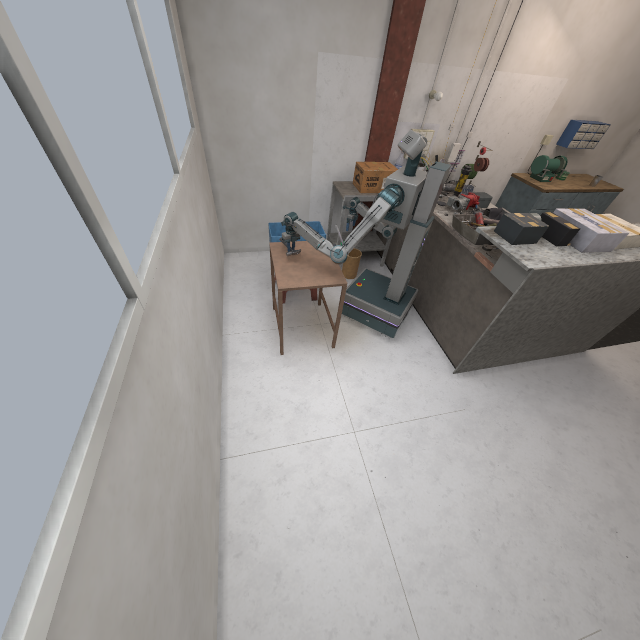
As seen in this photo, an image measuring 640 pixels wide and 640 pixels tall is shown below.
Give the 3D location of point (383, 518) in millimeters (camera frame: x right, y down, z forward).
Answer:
(322, 1008, 1388)

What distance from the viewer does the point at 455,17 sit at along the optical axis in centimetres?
197.5

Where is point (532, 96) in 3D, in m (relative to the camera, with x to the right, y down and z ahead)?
(1.928, -2.028, 2.480)

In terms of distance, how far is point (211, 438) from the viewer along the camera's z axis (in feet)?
4.446

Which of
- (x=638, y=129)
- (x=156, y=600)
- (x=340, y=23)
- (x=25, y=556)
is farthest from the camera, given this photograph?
(x=638, y=129)

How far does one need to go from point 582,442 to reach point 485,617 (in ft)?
4.070

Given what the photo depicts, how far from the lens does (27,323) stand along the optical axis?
0.347m

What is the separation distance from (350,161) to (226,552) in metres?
2.921

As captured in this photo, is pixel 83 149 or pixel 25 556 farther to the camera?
pixel 83 149

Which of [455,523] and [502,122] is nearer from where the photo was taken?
[455,523]

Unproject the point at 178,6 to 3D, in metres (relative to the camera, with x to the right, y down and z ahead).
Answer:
(-0.863, -1.913, 1.668)

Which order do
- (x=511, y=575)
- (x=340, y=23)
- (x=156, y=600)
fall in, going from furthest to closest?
(x=340, y=23), (x=511, y=575), (x=156, y=600)

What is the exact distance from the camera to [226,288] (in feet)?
8.244

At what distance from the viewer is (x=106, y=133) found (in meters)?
0.606

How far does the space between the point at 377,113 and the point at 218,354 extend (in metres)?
2.310

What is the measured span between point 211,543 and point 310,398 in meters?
0.881

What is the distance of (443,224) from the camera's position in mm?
2014

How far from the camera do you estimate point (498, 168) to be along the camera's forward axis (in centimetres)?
291.3

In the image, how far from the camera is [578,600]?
1.233m

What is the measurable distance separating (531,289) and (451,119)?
1.911 m

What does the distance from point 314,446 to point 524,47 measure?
3441 millimetres

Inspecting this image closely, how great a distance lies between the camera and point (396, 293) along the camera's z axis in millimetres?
2103

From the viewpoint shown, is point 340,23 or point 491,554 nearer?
point 491,554
